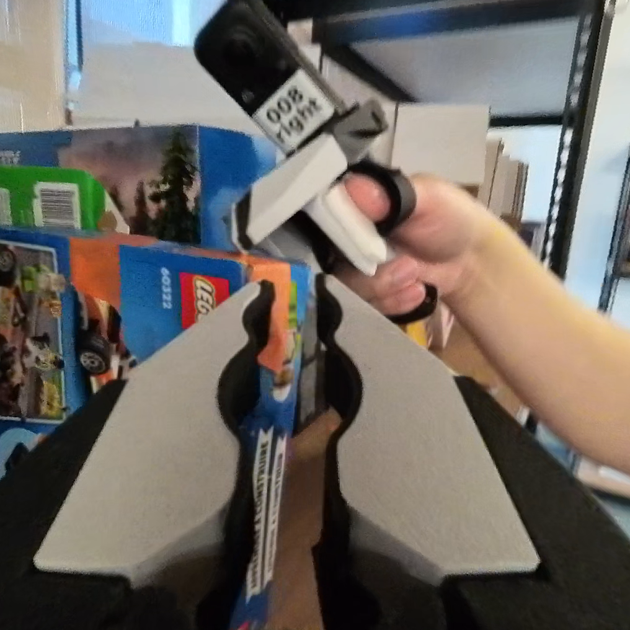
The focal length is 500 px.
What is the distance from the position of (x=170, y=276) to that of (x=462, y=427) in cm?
11.3

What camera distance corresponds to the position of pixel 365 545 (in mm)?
69

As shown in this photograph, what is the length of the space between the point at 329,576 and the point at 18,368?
17.1 cm

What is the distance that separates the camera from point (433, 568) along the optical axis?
0.06 meters

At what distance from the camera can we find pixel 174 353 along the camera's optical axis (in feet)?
0.33

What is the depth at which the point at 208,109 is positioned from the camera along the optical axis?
1.978ft

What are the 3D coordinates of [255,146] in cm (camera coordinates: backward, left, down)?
(-32.4, 4.0, -10.8)

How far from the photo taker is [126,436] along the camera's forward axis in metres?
0.08

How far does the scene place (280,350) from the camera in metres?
0.17

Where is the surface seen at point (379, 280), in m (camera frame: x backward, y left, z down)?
(-0.255, -0.032, -0.017)

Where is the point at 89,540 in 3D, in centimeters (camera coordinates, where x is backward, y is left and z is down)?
(-6.5, 3.0, 3.0)

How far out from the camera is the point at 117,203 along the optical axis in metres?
0.32

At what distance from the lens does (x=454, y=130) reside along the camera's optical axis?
0.54 m

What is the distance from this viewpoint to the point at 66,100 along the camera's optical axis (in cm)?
63.6
